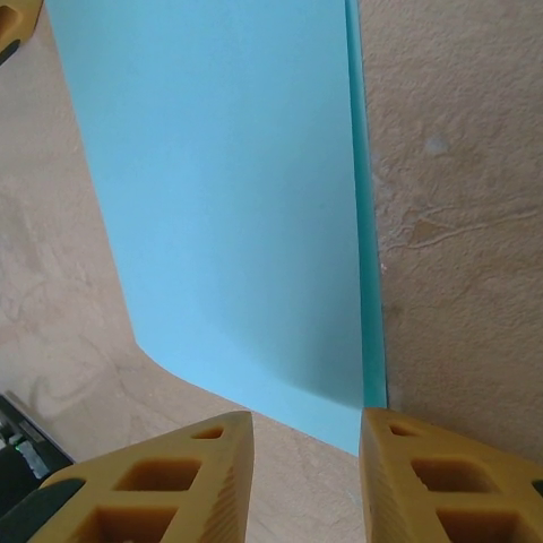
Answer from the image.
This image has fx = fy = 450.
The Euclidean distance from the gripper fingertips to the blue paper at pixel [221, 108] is 7.0 centimeters.
